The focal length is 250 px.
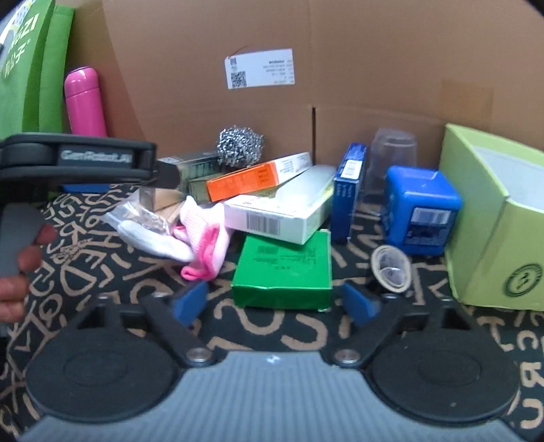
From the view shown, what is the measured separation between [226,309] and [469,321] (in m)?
0.134

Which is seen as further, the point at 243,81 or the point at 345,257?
the point at 243,81

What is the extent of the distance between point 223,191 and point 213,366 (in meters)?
0.165

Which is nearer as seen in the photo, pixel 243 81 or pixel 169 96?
pixel 243 81

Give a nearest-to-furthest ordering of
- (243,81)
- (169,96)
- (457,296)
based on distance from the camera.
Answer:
(457,296), (243,81), (169,96)

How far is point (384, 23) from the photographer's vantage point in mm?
170

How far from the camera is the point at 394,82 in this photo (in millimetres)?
204

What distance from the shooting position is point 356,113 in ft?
0.775

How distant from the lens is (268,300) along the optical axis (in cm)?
14.6

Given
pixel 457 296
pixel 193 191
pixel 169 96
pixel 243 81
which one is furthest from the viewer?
pixel 169 96

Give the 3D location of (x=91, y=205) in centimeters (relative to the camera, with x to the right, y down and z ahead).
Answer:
(-23.7, -2.1, 26.9)

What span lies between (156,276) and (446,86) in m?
0.320

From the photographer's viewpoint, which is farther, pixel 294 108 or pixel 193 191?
pixel 294 108

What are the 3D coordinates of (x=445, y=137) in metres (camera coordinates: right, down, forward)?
(0.179, -0.088, 0.208)

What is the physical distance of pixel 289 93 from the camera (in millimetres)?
245

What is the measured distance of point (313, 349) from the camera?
127 mm

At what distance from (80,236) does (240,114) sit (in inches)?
9.05

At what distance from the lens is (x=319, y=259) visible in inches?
6.28

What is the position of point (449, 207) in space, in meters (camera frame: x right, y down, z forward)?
(0.127, -0.010, 0.149)

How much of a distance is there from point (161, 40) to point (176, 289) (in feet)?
0.975

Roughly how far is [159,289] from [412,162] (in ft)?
0.778

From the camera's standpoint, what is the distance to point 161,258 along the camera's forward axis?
7.54 inches

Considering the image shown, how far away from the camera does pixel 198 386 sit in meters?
0.045
